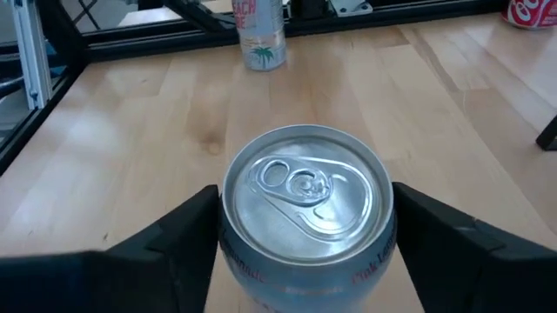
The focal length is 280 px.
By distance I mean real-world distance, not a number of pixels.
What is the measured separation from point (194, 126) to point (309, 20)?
232 mm

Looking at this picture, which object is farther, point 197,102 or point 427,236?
point 197,102

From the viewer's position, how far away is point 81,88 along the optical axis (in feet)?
1.222

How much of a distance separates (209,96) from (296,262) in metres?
0.277

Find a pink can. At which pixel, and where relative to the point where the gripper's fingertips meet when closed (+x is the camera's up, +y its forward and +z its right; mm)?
[304,227], offset (-3, -23, -2)

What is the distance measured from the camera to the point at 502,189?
0.208 meters

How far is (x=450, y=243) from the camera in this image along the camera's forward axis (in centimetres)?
7.3

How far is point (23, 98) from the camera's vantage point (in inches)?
14.43

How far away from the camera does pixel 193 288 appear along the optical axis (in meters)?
0.079

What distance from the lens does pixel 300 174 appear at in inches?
3.84

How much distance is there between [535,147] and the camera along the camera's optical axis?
0.228 meters

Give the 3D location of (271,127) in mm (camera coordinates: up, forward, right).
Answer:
(29, 278, -6)

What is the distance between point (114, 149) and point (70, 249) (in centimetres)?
10.6

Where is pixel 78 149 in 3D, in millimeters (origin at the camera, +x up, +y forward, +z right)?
(9, 293, -207)

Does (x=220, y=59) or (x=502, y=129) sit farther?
(x=220, y=59)

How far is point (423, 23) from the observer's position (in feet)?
1.230

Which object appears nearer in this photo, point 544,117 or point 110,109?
point 544,117

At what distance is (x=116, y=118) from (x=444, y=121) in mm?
341
